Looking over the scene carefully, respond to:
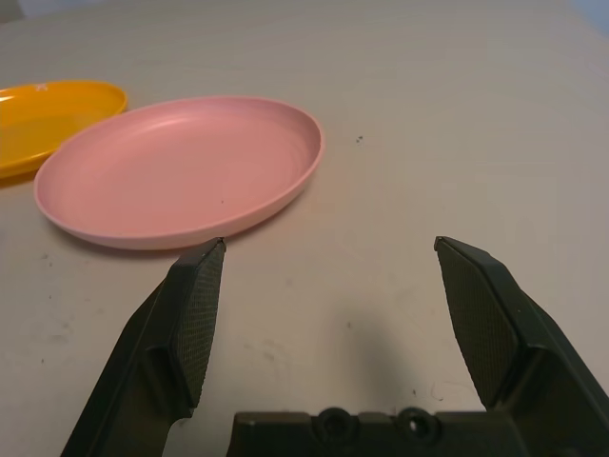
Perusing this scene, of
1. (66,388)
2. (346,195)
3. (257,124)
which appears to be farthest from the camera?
(257,124)

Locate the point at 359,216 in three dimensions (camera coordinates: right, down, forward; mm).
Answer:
(37, -7, 232)

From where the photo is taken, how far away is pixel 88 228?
0.226 m

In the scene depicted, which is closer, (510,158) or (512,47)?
(510,158)

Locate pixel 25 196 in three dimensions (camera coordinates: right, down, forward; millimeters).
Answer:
(-200, -23, 271)

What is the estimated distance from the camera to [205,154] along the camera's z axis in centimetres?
29.6

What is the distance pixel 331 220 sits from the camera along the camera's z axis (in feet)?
0.758

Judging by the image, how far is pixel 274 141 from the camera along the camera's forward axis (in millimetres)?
302

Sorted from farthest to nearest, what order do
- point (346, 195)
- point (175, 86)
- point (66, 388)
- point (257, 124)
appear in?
1. point (175, 86)
2. point (257, 124)
3. point (346, 195)
4. point (66, 388)

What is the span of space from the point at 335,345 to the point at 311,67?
37.3cm

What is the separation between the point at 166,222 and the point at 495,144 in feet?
0.803

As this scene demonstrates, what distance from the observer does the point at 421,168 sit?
0.266m

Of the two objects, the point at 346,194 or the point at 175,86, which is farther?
the point at 175,86

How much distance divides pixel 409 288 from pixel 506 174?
5.02 inches

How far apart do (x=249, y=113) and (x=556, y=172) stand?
0.241 m

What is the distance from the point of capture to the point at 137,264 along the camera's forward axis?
0.212 metres

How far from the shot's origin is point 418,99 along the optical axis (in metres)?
0.355

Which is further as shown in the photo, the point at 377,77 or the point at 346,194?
the point at 377,77

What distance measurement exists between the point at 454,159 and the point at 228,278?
183 mm

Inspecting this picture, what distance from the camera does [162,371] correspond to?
7.9 centimetres

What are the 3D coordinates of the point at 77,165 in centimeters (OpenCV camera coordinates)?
(-16.3, -4.6, 27.3)

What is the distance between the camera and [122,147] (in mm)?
300

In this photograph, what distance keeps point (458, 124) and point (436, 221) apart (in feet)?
0.432
